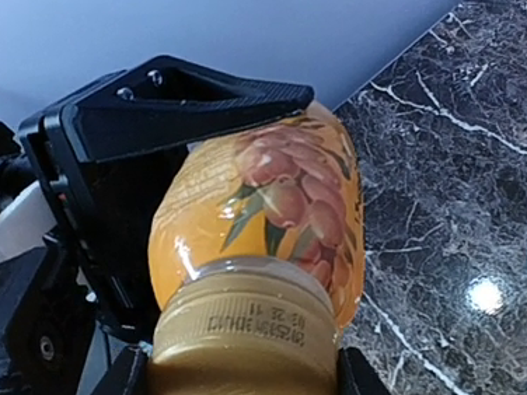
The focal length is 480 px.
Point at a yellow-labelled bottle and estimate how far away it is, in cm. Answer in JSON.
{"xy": [255, 251], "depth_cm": 10.5}
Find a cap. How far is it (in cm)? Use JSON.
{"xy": [243, 367], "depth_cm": 8.0}
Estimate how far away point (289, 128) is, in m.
0.139
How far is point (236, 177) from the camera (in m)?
0.122
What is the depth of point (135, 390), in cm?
7.7
